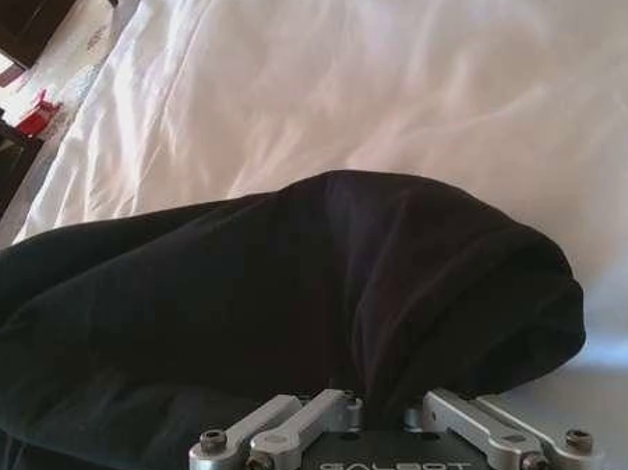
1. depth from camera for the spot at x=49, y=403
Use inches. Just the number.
12.1
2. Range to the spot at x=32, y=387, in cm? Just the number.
32.0
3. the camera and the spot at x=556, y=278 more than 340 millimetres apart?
No
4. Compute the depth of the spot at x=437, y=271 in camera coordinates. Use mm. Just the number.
184
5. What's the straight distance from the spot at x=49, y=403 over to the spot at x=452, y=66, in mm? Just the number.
294
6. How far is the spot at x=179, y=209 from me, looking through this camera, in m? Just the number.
0.350
